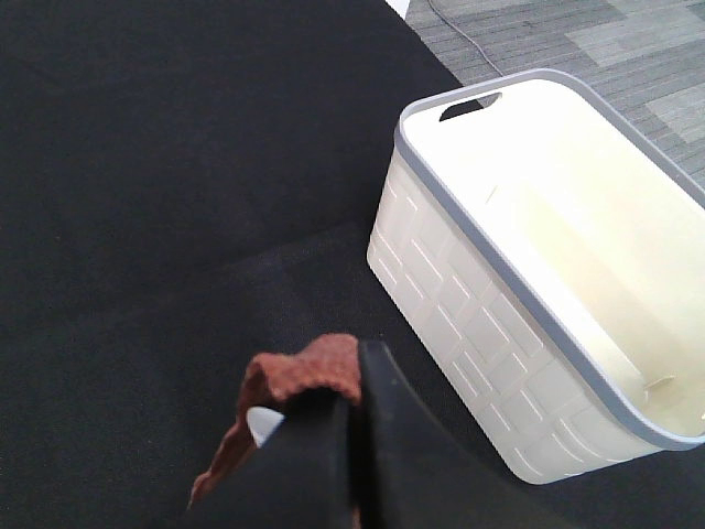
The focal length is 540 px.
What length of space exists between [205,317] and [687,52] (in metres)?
3.023

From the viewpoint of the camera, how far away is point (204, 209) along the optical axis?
657 millimetres

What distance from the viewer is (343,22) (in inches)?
37.37

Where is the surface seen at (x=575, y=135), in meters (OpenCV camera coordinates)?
(0.263, -0.123, 0.640)

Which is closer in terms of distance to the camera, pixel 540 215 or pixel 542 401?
pixel 542 401

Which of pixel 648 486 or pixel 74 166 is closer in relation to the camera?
pixel 648 486

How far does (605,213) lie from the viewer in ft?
2.062

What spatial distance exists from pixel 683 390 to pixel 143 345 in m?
0.556

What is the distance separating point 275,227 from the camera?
0.663 meters

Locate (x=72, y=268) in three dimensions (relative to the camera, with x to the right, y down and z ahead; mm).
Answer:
(-294, 30, 579)

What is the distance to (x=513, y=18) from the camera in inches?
102.48

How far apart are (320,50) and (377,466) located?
88.4cm

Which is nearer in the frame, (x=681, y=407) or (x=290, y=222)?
(x=681, y=407)

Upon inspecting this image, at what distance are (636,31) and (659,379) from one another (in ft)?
8.857

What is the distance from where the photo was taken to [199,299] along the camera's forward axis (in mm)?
588

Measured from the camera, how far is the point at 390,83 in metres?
0.874

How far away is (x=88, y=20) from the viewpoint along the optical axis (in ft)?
2.685
